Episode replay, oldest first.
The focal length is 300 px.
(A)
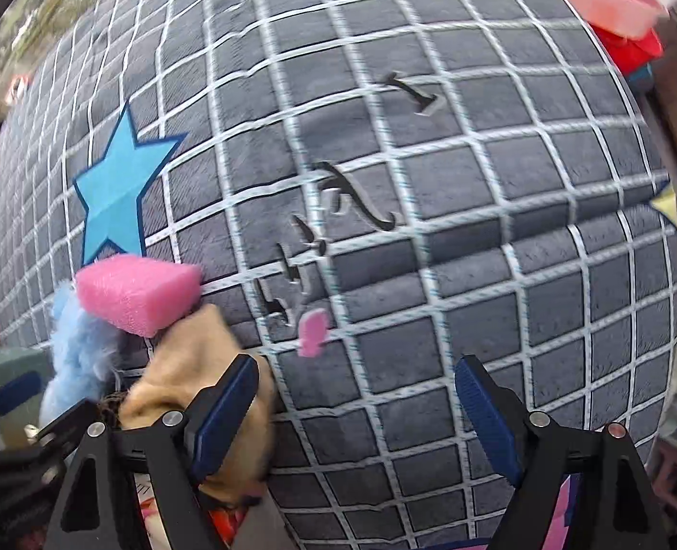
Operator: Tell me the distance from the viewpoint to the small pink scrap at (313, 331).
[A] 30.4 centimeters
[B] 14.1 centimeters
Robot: [B] 14.1 centimeters
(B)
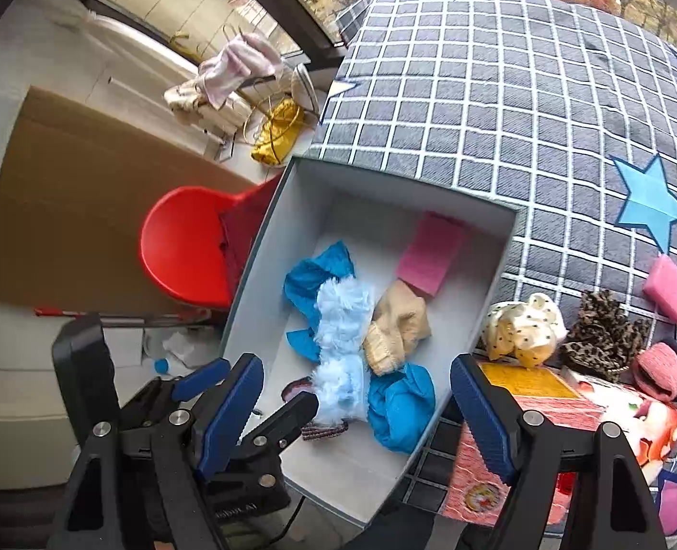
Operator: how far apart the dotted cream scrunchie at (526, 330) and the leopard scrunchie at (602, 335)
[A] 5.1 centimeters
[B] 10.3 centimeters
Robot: [B] 10.3 centimeters
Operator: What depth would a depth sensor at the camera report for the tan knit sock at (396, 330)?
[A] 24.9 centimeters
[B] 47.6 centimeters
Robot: [A] 24.9 centimeters
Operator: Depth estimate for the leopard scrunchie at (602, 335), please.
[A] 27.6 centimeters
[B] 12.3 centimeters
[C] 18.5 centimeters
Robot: [C] 18.5 centimeters
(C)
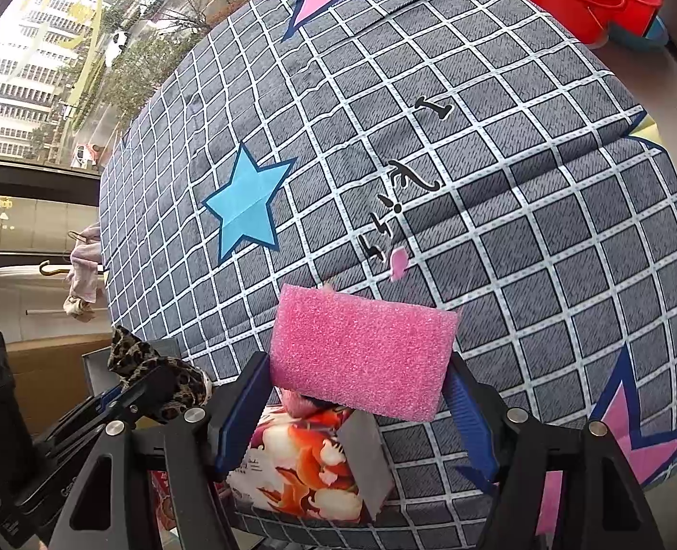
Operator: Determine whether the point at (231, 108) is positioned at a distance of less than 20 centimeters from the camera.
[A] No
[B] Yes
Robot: [A] No
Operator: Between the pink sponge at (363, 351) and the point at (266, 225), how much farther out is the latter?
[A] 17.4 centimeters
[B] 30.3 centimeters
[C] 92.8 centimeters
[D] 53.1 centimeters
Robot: [A] 17.4 centimeters
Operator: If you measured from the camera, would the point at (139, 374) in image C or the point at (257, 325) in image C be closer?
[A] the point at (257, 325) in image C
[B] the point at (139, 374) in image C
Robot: [B] the point at (139, 374) in image C
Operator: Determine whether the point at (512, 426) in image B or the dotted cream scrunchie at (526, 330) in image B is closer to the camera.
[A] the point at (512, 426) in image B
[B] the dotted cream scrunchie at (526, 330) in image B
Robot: [A] the point at (512, 426) in image B
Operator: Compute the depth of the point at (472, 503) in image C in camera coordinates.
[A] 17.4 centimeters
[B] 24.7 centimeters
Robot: [A] 17.4 centimeters
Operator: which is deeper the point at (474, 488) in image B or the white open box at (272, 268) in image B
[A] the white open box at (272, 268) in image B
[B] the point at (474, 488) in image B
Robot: [A] the white open box at (272, 268) in image B
